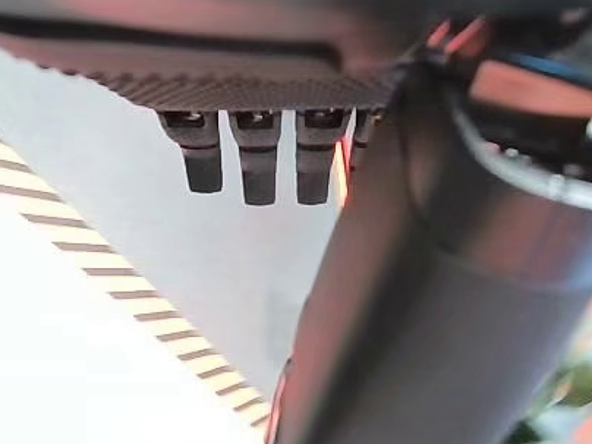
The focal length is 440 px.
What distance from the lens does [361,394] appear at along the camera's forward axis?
6.9cm

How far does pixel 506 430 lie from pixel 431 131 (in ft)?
0.164

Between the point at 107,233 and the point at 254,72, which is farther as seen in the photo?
the point at 107,233

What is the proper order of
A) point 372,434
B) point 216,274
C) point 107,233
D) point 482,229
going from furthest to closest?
point 216,274 > point 107,233 > point 372,434 > point 482,229

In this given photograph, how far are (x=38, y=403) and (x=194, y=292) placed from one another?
1.110 ft

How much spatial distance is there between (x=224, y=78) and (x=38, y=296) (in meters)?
0.604

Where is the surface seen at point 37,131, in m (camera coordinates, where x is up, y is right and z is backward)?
(0.132, -0.377, -0.642)

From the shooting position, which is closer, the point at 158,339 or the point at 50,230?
the point at 50,230

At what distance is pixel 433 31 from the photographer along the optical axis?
0.051 meters

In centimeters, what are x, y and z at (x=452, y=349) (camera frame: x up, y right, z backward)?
(-1.6, 2.0, -5.6)

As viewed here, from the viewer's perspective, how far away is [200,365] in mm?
802

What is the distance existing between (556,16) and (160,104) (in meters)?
0.068

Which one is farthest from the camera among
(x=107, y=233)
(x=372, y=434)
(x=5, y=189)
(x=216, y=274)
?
(x=216, y=274)

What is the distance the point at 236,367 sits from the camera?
895 millimetres

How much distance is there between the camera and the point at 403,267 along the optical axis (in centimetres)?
5.3

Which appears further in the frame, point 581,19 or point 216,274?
point 216,274

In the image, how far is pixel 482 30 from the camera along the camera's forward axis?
4.9 centimetres

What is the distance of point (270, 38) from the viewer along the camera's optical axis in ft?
0.178

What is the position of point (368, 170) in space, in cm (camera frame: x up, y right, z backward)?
(0.7, 1.0, -6.2)

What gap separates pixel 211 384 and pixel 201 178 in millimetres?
728

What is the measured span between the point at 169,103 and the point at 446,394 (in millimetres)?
70

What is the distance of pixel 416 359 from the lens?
0.196 ft

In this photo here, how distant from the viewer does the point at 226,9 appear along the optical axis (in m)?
0.050
